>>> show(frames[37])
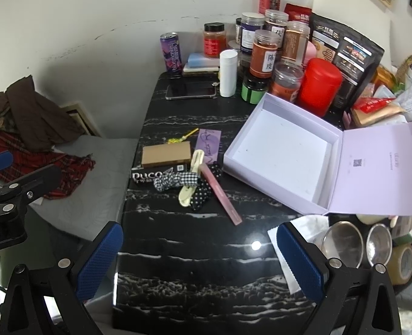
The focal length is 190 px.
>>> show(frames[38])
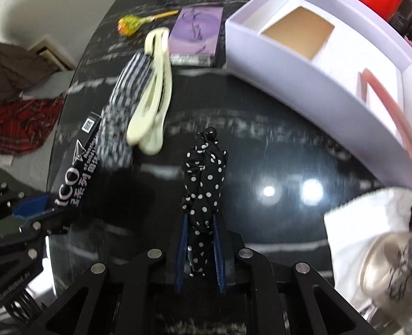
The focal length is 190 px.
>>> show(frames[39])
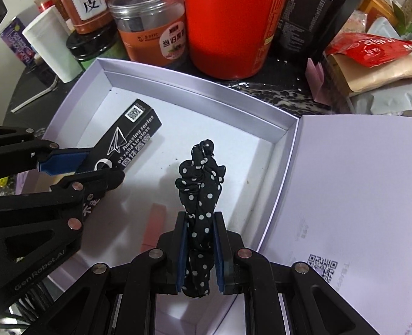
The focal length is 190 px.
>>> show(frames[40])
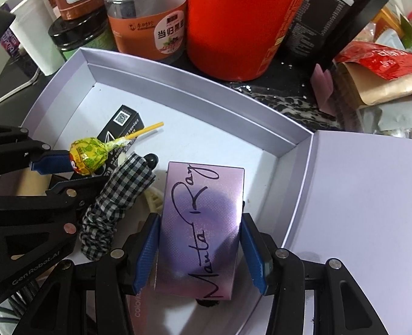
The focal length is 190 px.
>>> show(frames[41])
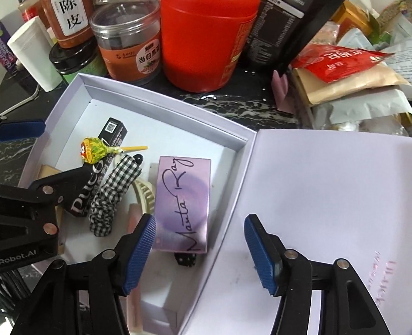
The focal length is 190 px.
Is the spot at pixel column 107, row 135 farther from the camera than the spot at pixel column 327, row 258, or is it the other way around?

The spot at pixel column 107, row 135.

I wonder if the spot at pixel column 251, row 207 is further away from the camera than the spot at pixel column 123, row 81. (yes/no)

No.

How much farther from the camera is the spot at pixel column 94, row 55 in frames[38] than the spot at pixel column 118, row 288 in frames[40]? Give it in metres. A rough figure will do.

0.13 m.

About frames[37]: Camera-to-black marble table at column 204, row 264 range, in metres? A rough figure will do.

Roughly 0.30 m.

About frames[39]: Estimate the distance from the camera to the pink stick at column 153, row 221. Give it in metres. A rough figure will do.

Roughly 0.15 m.

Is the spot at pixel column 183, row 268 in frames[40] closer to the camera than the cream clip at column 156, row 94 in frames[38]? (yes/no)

Yes.

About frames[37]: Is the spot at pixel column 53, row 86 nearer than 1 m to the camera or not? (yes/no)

Yes.

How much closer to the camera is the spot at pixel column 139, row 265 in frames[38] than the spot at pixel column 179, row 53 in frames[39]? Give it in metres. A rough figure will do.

0.13 m.

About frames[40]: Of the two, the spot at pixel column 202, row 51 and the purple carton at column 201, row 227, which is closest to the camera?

The purple carton at column 201, row 227.

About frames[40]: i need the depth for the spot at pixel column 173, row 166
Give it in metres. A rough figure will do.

Roughly 0.12 m.

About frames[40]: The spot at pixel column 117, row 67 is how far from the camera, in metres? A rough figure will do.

Roughly 0.14 m.

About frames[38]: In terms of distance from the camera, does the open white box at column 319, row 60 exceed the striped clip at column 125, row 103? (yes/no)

Yes.

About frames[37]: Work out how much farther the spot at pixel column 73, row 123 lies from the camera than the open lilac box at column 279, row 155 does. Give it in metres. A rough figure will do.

Roughly 0.33 m.

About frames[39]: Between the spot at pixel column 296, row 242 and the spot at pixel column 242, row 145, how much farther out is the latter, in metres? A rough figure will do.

Roughly 0.09 m.

